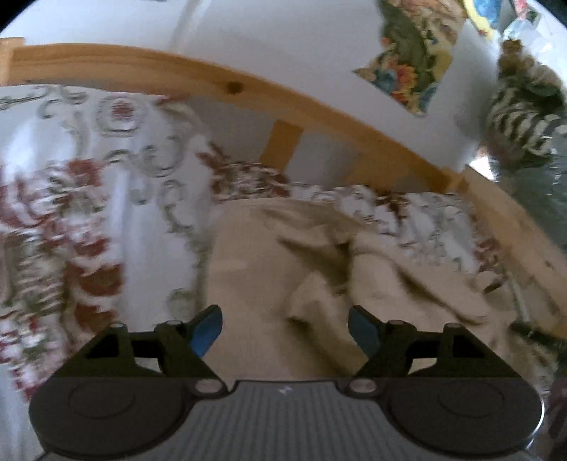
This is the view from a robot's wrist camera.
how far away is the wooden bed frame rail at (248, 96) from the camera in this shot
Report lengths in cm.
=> approximately 34.2 centimeters
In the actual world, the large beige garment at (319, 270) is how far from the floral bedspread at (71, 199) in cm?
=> approximately 24.9 centimeters
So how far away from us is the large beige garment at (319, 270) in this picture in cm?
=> approximately 27.6 centimeters
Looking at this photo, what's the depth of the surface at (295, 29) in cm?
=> approximately 33.9 centimeters
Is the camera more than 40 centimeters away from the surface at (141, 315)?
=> no
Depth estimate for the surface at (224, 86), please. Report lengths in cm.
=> approximately 32.0 centimeters
